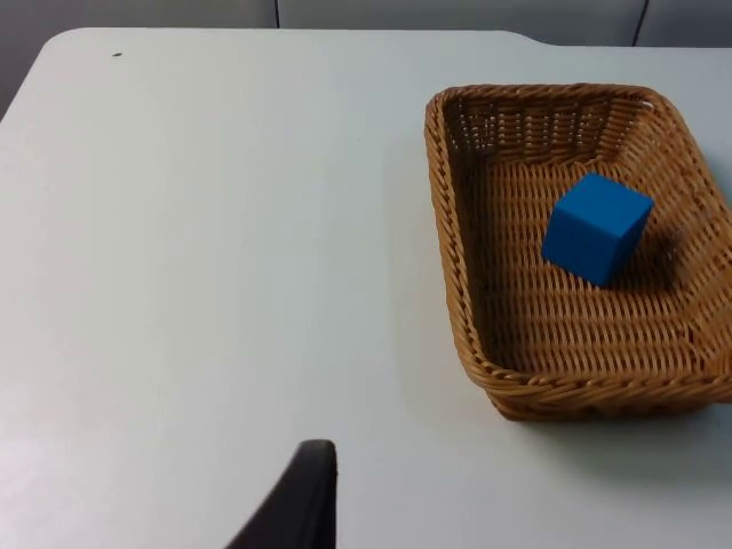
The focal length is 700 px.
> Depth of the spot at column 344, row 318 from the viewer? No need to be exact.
0.51 m.
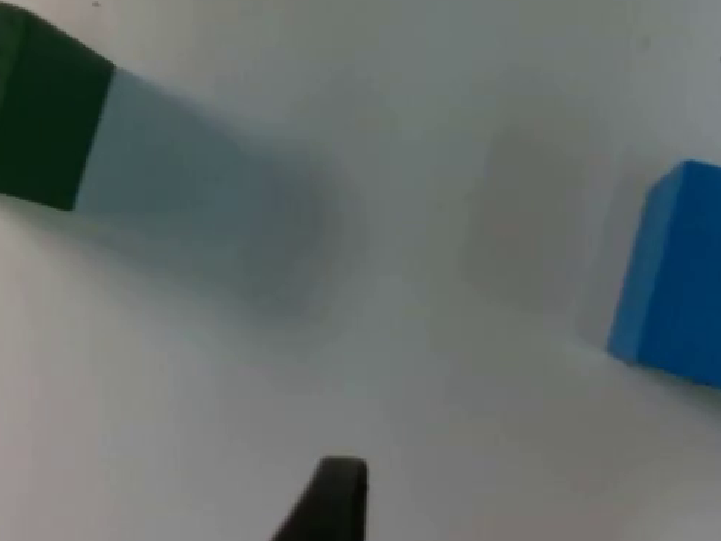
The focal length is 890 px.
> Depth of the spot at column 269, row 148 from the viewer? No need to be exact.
0.28 m.
